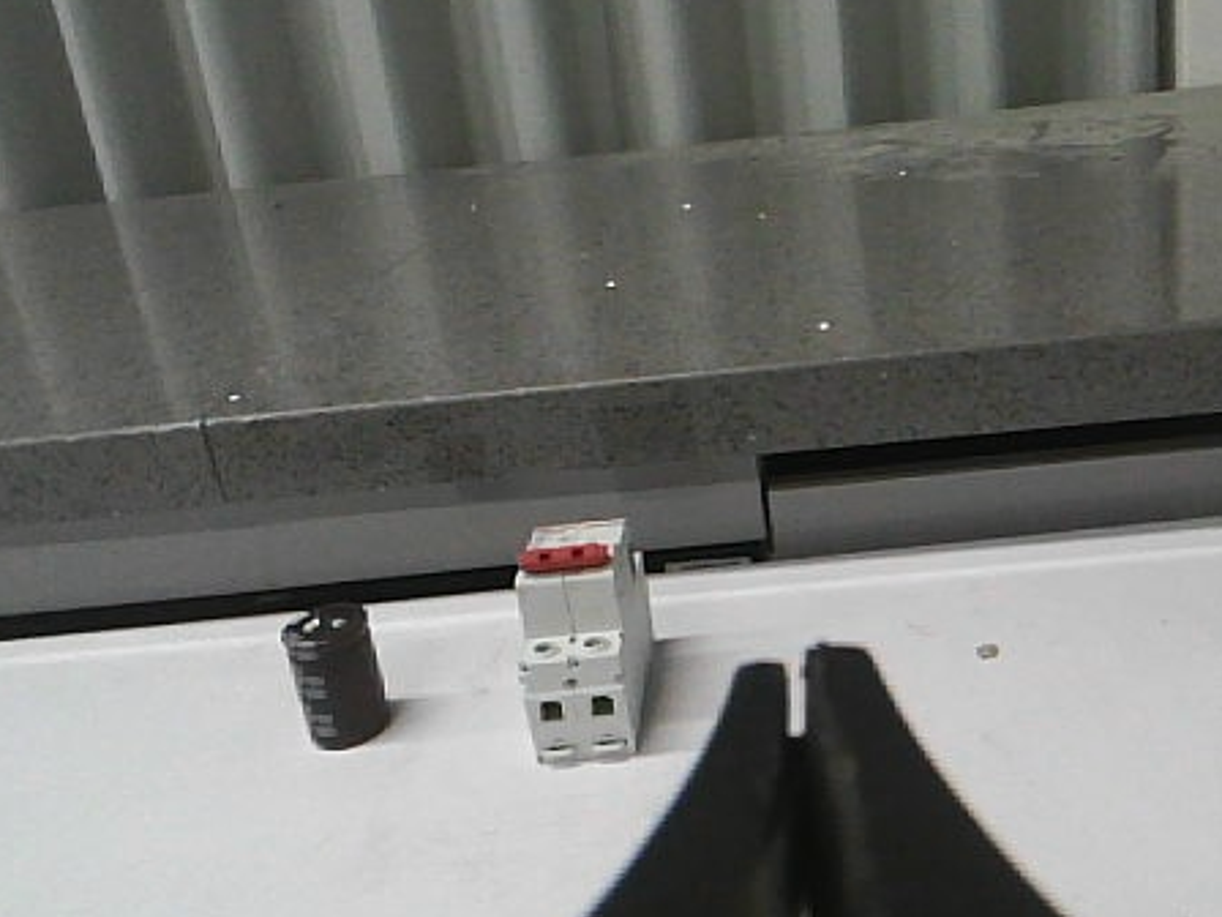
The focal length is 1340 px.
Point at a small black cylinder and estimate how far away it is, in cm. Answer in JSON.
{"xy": [328, 642], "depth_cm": 48.3}
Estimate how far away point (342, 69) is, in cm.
105.3
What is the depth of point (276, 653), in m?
0.569
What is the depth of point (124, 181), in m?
1.073
